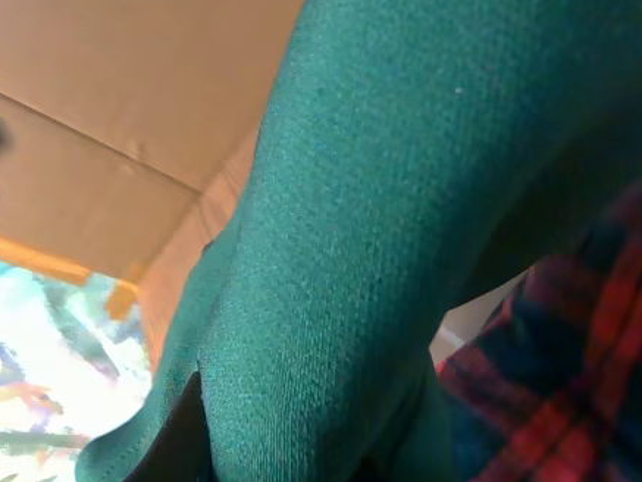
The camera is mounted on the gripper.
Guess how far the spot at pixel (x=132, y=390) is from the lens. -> around 97.5cm
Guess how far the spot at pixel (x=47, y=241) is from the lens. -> around 72.0cm
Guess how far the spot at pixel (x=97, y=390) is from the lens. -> around 94.6cm
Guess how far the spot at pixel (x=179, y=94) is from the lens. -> around 66.2cm
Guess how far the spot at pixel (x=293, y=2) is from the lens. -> around 64.8cm
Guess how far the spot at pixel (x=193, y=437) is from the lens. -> around 6.5cm
